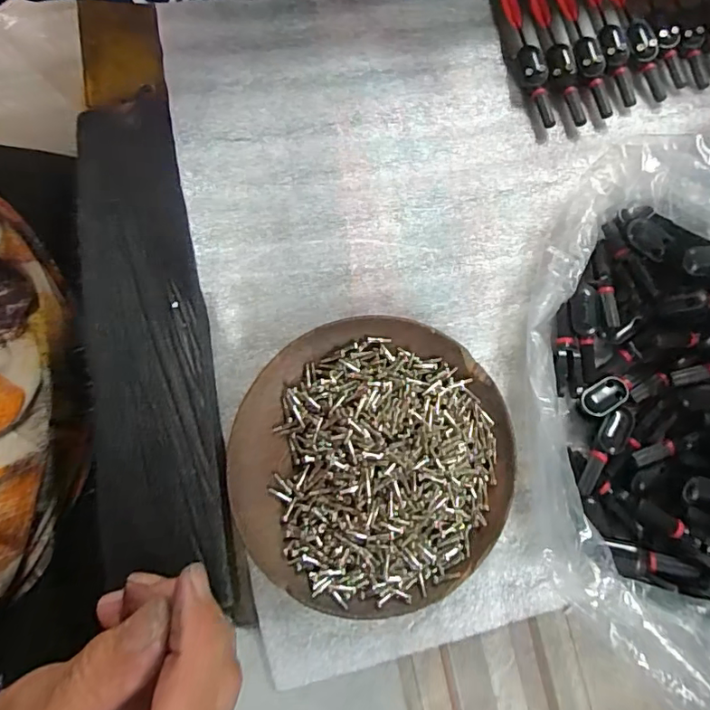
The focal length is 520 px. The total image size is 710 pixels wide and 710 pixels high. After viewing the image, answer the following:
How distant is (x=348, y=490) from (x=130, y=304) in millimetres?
125

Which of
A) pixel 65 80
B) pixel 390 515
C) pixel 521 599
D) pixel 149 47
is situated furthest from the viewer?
pixel 65 80

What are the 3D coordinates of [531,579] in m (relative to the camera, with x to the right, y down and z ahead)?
(0.076, 0.094, 0.230)

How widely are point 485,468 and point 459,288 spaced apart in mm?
79

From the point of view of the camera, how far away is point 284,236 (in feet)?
0.805

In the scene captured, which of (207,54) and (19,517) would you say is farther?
(19,517)

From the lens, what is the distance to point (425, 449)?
21.0 cm

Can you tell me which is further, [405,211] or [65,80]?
[65,80]

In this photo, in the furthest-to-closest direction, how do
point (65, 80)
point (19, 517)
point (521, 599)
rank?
point (65, 80)
point (19, 517)
point (521, 599)

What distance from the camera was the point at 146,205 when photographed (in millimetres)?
239

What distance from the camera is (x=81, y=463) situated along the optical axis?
36.5 cm

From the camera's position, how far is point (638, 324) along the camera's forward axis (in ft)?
0.736

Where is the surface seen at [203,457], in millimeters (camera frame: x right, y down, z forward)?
(-63, 41, 233)

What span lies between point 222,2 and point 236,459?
0.222m

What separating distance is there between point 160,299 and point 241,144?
83mm

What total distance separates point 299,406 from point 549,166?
0.538 feet

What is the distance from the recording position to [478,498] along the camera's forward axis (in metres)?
0.220

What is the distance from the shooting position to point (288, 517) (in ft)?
0.739

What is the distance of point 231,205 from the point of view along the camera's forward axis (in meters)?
0.243

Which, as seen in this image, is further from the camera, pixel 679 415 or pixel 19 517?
pixel 19 517

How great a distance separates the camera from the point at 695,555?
0.686 feet

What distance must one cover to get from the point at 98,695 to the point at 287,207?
0.188 m

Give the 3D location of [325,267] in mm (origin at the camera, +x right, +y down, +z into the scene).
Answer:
(-14, -42, 243)
